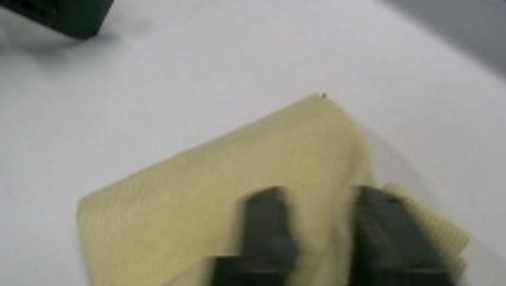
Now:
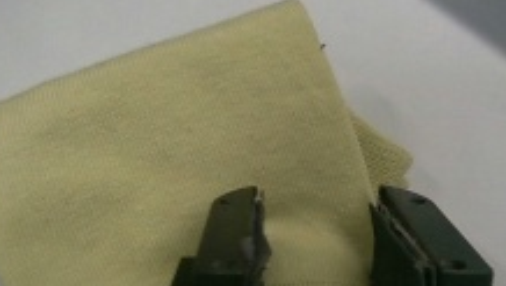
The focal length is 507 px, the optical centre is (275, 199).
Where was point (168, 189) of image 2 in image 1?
hidden
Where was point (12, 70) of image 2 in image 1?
[82, 158]
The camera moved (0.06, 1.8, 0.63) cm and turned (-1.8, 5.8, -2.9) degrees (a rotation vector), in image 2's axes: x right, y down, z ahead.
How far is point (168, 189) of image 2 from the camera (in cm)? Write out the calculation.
Same point in image 1: hidden, so can't triangulate
Estimated depth ≈ 12.1 cm
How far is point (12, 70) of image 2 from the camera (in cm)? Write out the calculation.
Same point in image 1: (82, 158)
Lens distortion: small
Corrected for the turn = (82, 158) rotated by (1.8, -5.8, 2.9) degrees = (23, 128)
Disparity in y = 128 - 70 = 58 px
Pixels from centre = 128 - 199 = -71 px
Depth = (focal length · move down - pixels from centre · move ahead) / disparity = (507 · 1.8 - (-71) · 0.63) / 58 = (912.6 - (-44.73)) / 58 = 957.33 / 58 = 16.5 cm
